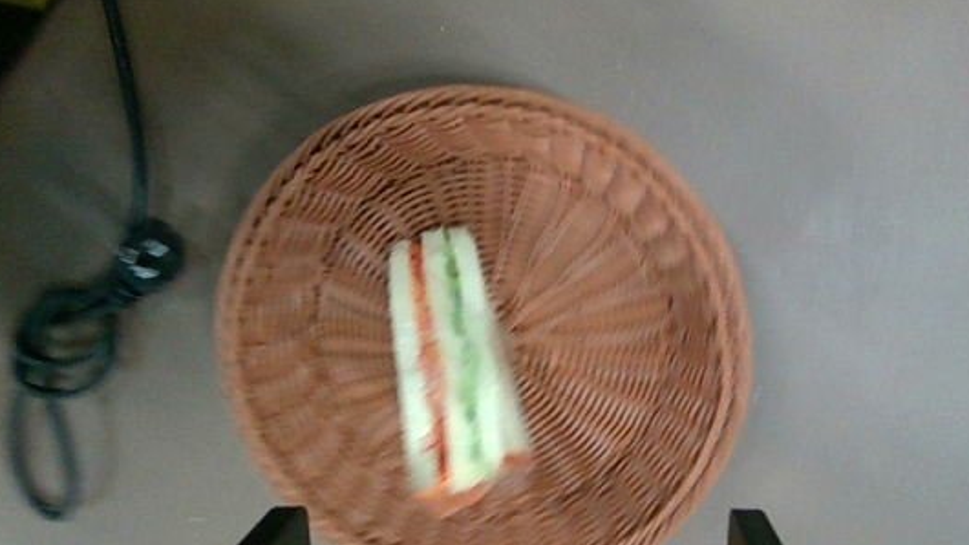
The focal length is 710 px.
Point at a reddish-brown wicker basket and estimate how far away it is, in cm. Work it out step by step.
Position in the image: (611, 271)
Opposite edges: (297, 152), (674, 528)
Size in pixels = sqrt((674 - 297)^2 + (528 - 152)^2) = 532 px
Real size ≈ 28.8 cm
Depth = focal length * real size / size in pixels = 710 * 28.8 / 532 = 38.4 cm
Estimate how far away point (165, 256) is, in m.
0.42
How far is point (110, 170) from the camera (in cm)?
42.8
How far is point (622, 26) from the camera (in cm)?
39.5
